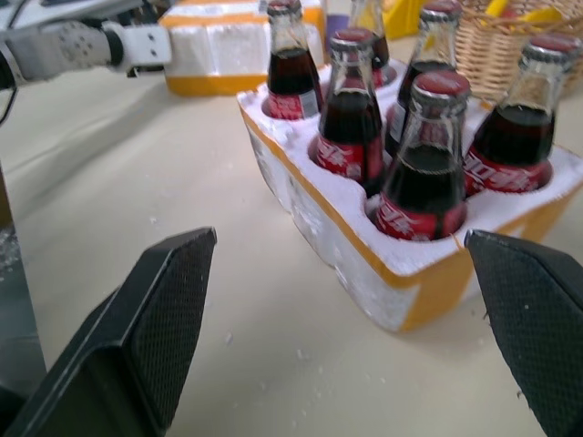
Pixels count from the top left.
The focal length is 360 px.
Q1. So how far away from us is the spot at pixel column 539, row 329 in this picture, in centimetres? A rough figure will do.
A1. 7 cm.

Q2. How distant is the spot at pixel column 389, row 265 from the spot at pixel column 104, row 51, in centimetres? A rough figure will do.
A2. 46 cm.

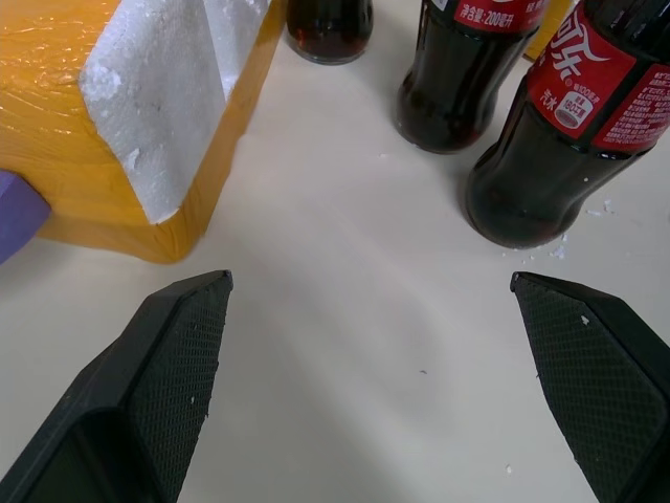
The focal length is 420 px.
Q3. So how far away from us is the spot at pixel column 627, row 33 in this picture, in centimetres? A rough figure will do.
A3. 12 cm.

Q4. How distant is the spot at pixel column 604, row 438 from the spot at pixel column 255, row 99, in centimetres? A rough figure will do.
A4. 24 cm.

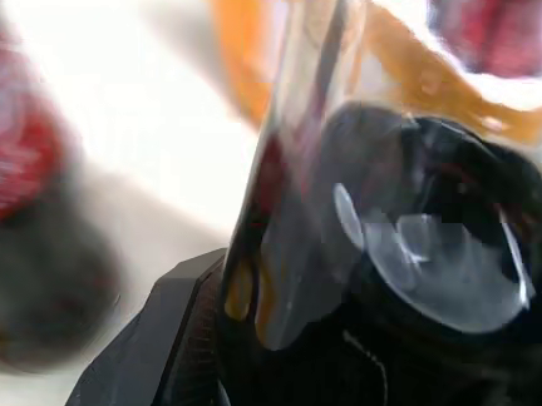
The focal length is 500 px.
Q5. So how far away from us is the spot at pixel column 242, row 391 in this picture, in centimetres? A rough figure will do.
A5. 6 cm.

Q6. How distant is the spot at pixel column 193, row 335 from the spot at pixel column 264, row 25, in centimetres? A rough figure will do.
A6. 15 cm.

